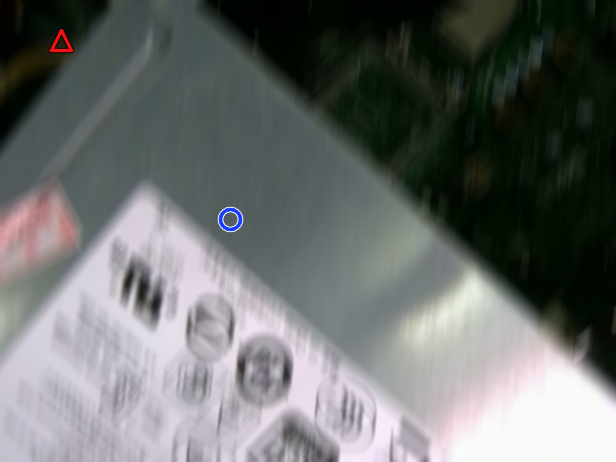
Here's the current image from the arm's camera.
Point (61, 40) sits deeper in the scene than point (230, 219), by 5.4 in.
